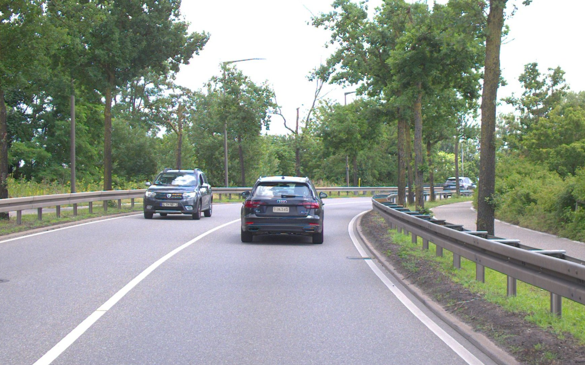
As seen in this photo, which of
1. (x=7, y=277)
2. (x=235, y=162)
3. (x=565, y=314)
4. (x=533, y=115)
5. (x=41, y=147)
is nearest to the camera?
(x=565, y=314)

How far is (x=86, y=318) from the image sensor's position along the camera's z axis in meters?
12.0

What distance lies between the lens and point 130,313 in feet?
41.2

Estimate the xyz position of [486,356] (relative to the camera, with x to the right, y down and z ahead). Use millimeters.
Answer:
(1656, 1479, 9847)

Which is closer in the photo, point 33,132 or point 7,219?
point 7,219

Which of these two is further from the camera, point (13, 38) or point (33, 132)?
point (33, 132)

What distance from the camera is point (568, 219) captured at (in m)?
26.7

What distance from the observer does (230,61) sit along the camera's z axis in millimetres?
66287

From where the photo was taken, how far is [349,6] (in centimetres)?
3890

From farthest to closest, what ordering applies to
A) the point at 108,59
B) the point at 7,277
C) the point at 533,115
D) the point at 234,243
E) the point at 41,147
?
the point at 41,147, the point at 533,115, the point at 108,59, the point at 234,243, the point at 7,277

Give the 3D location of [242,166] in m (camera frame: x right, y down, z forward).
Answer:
(-3.40, -1.10, 79.15)

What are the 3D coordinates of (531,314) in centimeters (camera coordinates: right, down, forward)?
(235, 129, 1133)

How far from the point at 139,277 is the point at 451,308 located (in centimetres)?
553

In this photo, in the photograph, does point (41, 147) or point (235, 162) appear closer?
point (41, 147)

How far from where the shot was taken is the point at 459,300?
43.2 feet

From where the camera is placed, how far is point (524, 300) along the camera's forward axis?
1262 cm

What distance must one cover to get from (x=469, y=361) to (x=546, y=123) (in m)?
42.8

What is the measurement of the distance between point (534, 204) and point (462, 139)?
30.6 metres

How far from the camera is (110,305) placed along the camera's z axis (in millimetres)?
13157

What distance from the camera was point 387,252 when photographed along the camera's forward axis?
22.1 m

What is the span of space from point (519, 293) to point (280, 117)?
55419 millimetres

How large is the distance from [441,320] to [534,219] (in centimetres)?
1828

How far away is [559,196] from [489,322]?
18260mm
